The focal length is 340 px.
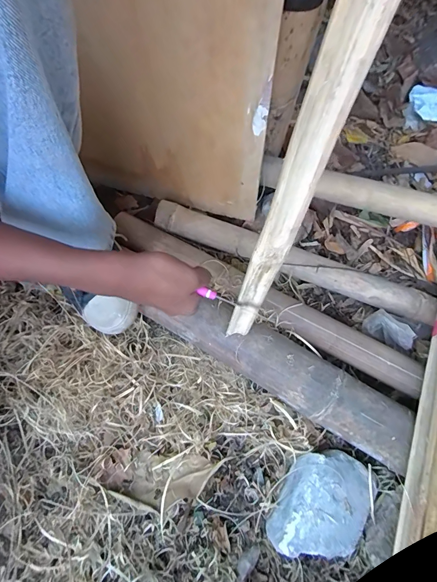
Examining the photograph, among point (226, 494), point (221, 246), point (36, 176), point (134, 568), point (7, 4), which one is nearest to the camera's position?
point (7, 4)

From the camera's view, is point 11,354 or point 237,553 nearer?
point 237,553

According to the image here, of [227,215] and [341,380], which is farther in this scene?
[227,215]

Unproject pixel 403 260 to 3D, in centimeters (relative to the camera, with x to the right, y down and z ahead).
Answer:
(33.4, -5.5, 61.8)

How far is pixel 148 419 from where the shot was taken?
0.493 metres

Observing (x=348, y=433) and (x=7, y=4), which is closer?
(x=7, y=4)

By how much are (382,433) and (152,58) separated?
0.554 m

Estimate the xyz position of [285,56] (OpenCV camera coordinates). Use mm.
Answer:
(80, -281, 410)

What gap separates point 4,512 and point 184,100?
1.979 feet

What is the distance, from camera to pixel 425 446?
40.9 centimetres

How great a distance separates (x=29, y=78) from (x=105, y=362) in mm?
385

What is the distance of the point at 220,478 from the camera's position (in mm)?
490

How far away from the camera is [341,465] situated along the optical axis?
455 mm

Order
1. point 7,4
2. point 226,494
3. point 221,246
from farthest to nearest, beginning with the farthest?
point 221,246, point 226,494, point 7,4

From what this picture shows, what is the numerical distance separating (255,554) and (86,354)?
35.3 centimetres

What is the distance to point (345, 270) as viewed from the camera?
1.846 ft

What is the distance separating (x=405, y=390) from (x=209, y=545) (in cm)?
34.1

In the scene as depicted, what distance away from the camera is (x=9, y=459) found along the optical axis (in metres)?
0.482

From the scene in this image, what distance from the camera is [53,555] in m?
0.426

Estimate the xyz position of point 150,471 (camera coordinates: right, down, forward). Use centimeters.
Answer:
(-9.2, 24.6, 46.8)

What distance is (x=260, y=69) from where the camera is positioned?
389 millimetres

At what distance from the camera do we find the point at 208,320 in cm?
48.8

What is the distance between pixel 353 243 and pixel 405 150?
29.1 cm
